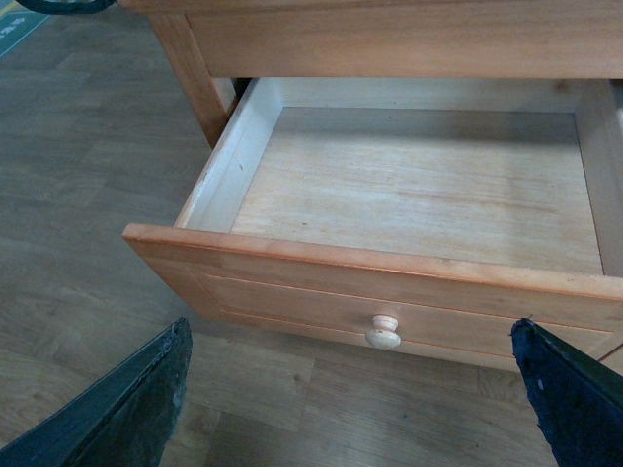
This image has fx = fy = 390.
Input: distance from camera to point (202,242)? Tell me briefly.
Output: Around 262 millimeters.
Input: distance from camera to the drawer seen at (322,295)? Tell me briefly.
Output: Around 277 millimeters.
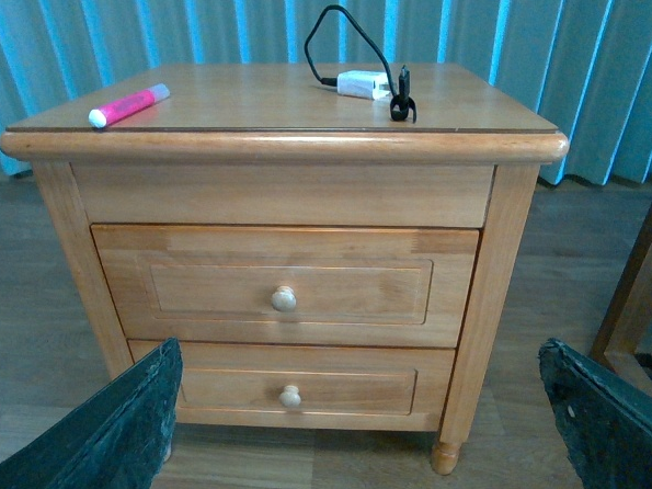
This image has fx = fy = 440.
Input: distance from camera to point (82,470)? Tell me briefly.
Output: Around 63 millimeters.
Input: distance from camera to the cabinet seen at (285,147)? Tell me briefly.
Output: Around 369 millimeters.
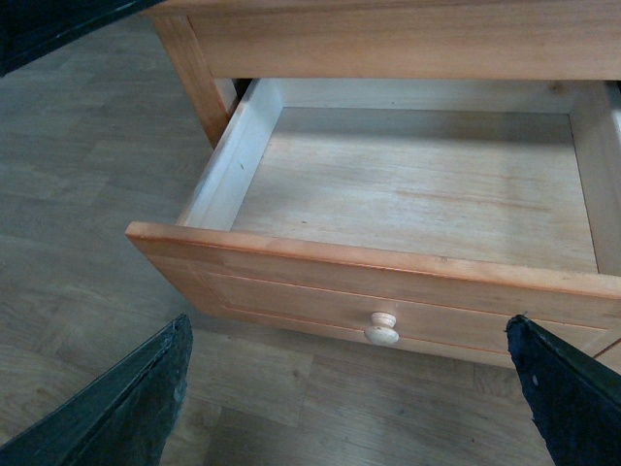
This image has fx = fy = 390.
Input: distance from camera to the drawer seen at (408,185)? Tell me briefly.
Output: Around 395 millimeters.
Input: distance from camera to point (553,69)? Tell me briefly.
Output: Around 297 millimeters.
